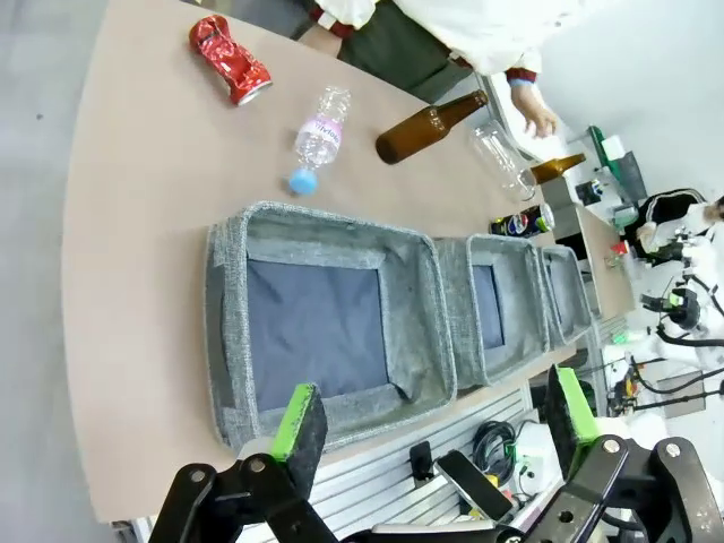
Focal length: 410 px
Measured from the camera, the surface at (112,315) sits behind the surface at (669,450) by 24.1 centimeters.
In this image, the depth of the surface at (437,28) is roughly 66.2 centimeters.
The image puts the surface at (275,102) at a depth of 51.5 centimeters.
As far as I can tell, the surface at (528,165) is 114.2 centimeters from the camera.
Looking at the surface at (632,212) and the surface at (208,76), the one further back is the surface at (632,212).
In the real scene, the surface at (669,450) and the surface at (275,102) are separated by 55.7 centimeters, point to point.
